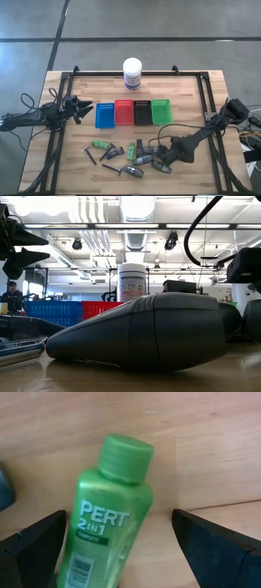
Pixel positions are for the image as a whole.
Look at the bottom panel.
how far left or right do the fingers have to go to be in line with the green PERT bottle at (x=107, y=522)
Use millimetres. Don't use digits. -> Ten millimetres left.
Say the depth of the green PERT bottle at (x=107, y=522). Use millimetres. Don't use digits. -> Eighty-two millimetres.
